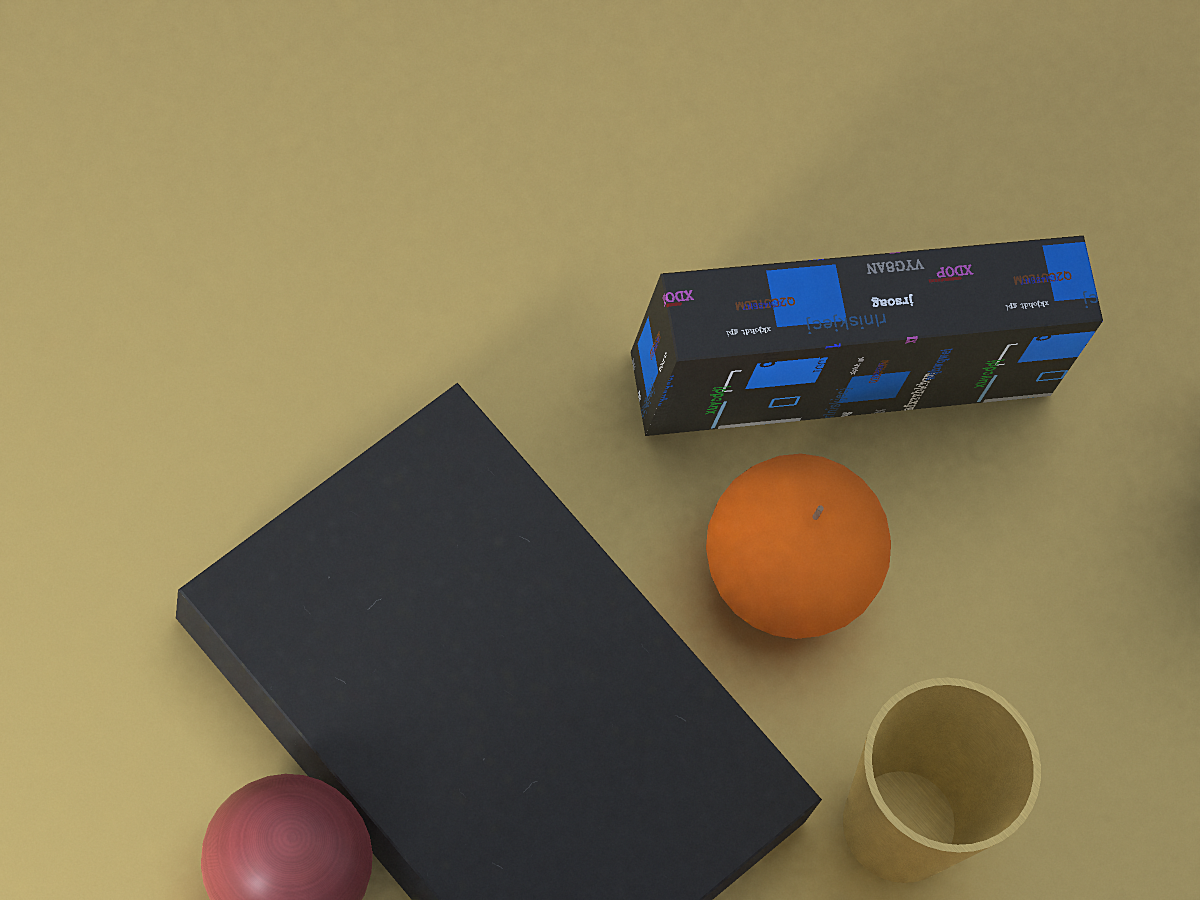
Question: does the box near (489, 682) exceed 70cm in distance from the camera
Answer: Yes

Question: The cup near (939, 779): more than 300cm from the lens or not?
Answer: No

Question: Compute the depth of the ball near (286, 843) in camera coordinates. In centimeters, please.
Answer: 130cm

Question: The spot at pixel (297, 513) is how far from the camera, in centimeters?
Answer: 138cm

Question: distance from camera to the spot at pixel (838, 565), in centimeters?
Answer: 137cm

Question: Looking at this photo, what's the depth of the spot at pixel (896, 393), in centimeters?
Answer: 145cm

